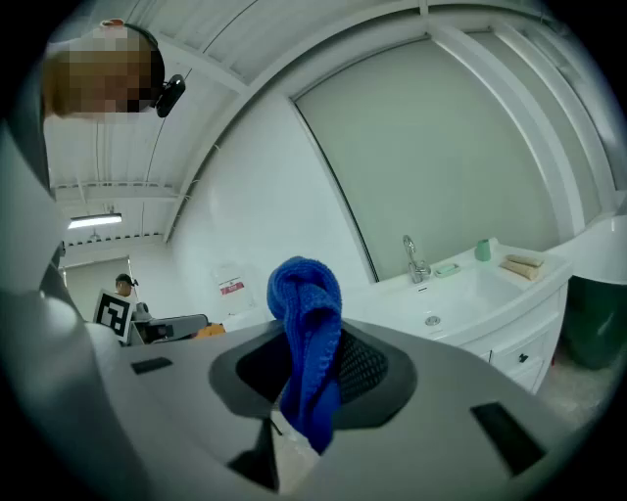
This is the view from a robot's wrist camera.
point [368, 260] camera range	91 cm
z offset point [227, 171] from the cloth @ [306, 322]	133 cm
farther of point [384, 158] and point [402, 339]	point [384, 158]
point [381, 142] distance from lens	80 cm
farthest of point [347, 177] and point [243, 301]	point [243, 301]
